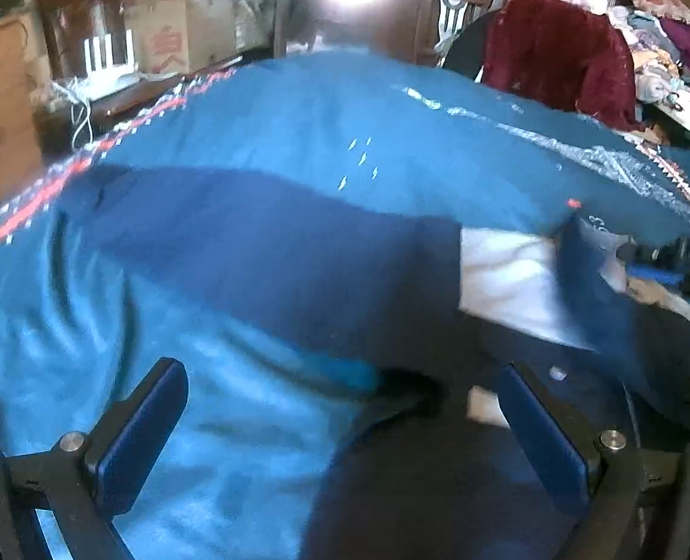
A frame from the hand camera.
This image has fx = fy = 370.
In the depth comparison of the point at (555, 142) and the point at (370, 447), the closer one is the point at (370, 447).
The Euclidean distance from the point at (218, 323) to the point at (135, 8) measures 62.9 inches.
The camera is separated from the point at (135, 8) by 41.0 inches.
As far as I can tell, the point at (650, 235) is 19.1 inches from the camera.
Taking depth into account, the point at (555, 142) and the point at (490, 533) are 34.1 inches apart.
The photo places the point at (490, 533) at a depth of 7.0 inches.
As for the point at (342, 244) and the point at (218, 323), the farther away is the point at (342, 244).
